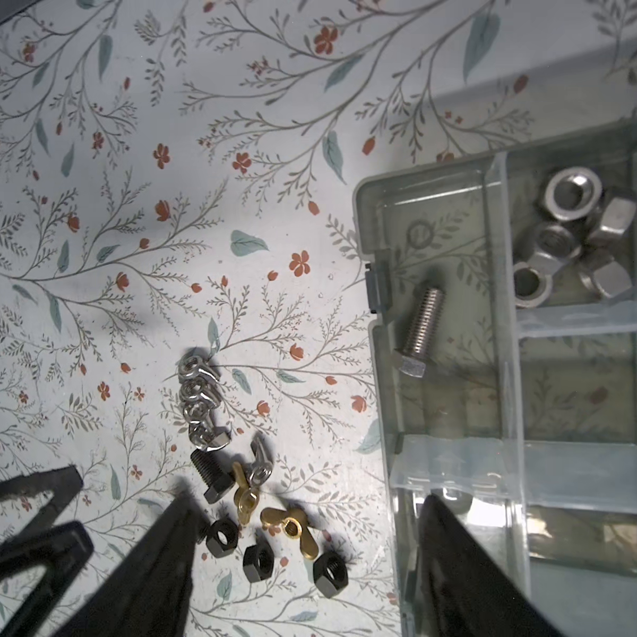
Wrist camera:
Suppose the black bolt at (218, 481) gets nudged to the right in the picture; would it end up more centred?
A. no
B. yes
B
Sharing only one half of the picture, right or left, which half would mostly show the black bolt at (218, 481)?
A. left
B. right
A
